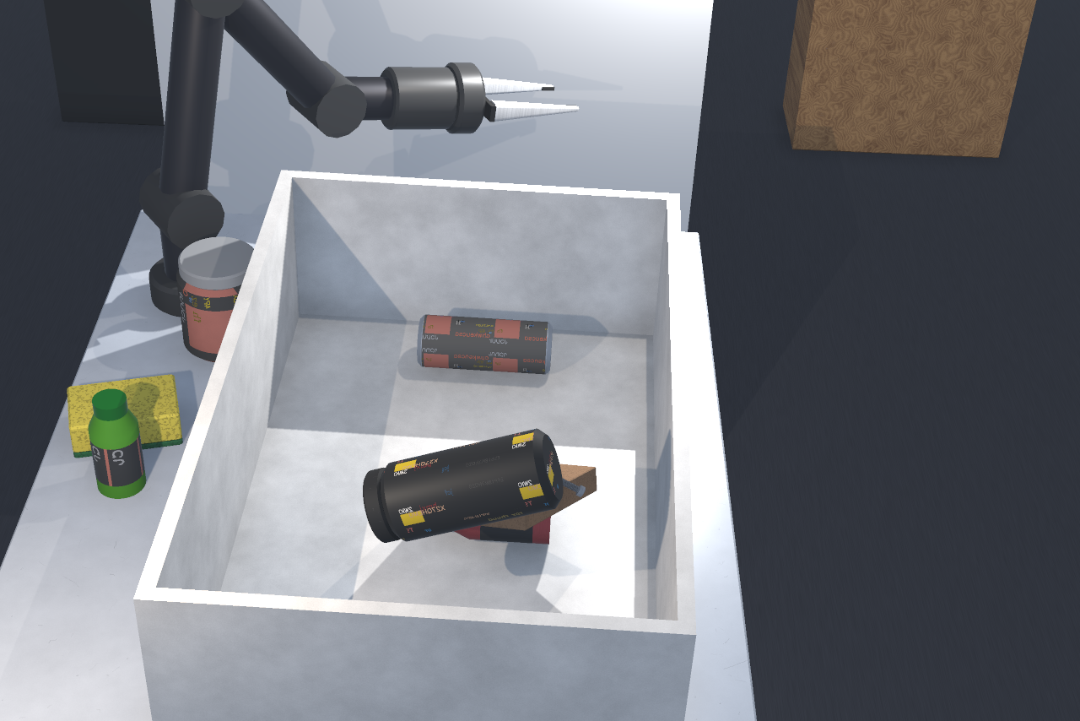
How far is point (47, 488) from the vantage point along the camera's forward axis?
59.05 inches

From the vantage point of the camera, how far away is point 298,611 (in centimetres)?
115.9

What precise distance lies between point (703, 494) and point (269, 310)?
1.461 feet

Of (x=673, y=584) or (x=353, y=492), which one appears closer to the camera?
(x=673, y=584)

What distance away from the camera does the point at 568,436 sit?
1.583 metres

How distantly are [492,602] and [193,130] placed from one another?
0.571 meters

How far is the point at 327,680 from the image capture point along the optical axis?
1.200m

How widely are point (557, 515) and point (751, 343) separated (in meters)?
1.463

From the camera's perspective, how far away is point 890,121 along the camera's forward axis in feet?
11.205

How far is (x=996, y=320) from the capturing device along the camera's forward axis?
2988mm

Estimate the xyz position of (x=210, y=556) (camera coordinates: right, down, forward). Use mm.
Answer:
(-273, 162, 1351)

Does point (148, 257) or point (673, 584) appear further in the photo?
point (148, 257)

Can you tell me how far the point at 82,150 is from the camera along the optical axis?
10.960 feet

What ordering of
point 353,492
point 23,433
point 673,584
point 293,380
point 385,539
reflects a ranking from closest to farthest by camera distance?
point 673,584 → point 385,539 → point 353,492 → point 293,380 → point 23,433

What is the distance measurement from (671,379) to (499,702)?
1.094 feet

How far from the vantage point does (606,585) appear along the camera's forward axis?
1.424 meters

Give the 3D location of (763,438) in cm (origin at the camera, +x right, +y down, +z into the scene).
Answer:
(36.8, 12.9, 269.0)

